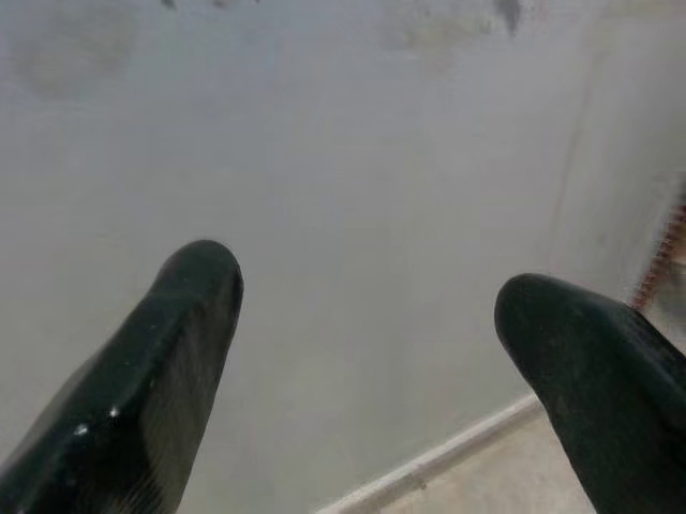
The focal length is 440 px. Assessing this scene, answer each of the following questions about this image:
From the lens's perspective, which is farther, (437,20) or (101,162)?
(437,20)

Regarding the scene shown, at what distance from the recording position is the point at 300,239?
41.9 centimetres

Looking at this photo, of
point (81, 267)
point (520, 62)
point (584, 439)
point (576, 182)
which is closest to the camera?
point (584, 439)

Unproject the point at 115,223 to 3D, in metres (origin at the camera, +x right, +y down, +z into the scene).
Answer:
(-0.178, -0.024, 0.333)

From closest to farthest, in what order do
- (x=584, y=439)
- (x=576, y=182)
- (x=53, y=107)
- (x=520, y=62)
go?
(x=584, y=439), (x=53, y=107), (x=520, y=62), (x=576, y=182)

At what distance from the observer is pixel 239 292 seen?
0.336 ft

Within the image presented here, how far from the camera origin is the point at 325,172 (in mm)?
396

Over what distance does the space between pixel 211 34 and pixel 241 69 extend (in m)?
0.029

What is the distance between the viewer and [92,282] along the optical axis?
346mm

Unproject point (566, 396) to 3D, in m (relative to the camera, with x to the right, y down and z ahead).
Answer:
(0.041, 0.027, 0.081)

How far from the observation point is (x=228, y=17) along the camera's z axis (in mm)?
298

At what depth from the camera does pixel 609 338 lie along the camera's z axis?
0.229ft

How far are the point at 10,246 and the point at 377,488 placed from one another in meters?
0.697

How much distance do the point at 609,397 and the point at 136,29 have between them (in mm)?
321

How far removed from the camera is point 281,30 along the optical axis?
0.317 metres

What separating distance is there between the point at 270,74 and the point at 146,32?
8.7 cm

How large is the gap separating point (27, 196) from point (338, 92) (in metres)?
0.241

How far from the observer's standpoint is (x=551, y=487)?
84.9cm

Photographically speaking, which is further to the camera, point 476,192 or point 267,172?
point 476,192

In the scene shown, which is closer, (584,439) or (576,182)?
(584,439)

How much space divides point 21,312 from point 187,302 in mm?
343

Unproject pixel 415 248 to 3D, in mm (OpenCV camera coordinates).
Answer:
(78, -6, 502)

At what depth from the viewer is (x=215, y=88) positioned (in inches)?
12.47
